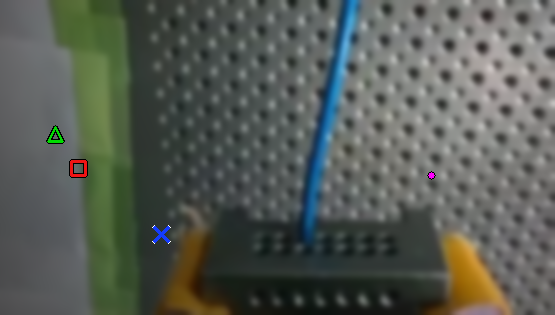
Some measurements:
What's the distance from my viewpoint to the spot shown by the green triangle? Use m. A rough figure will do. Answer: 0.52
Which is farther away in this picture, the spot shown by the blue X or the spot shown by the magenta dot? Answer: spot shown by the blue X
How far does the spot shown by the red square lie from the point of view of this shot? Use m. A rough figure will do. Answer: 0.53
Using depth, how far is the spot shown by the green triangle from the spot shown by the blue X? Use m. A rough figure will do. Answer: 0.11
